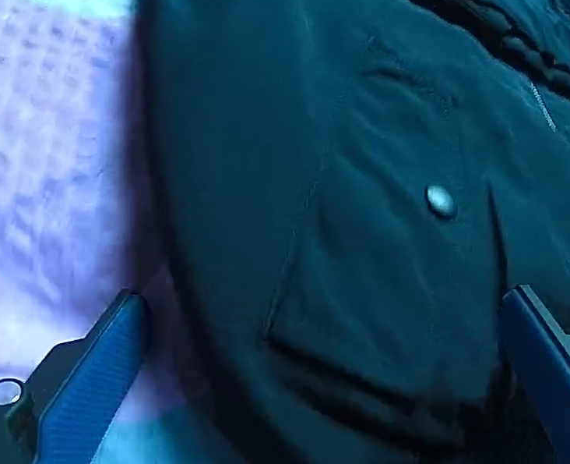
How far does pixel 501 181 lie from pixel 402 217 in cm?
6.7

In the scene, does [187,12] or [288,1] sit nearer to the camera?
[187,12]

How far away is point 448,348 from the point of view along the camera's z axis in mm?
140

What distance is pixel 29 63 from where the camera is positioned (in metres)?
0.119

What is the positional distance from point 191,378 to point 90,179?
0.058m

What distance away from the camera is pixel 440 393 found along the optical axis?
129mm

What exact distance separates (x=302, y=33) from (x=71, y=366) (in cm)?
13.8

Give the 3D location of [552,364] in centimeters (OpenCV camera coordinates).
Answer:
(5.3, 2.9, 8.3)

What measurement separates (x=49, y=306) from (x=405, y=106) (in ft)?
0.497

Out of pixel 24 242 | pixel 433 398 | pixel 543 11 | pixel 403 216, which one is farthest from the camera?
pixel 543 11

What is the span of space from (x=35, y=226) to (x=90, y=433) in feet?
0.176

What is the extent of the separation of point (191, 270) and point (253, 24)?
0.089m

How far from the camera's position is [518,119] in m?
0.222

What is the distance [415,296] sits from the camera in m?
0.145

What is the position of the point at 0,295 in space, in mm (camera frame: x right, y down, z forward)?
(-67, 17, 98)

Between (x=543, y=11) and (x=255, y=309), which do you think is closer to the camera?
(x=255, y=309)

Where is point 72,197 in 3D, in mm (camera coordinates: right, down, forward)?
(-56, -7, 117)

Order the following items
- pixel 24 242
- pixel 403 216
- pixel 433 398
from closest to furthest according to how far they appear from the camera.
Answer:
1. pixel 24 242
2. pixel 433 398
3. pixel 403 216

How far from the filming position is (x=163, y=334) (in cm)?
12.0

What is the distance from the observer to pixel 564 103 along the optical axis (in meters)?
0.300

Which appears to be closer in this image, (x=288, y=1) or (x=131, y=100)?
(x=131, y=100)

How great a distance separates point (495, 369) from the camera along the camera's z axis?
0.463 ft

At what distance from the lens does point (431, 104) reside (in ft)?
0.647
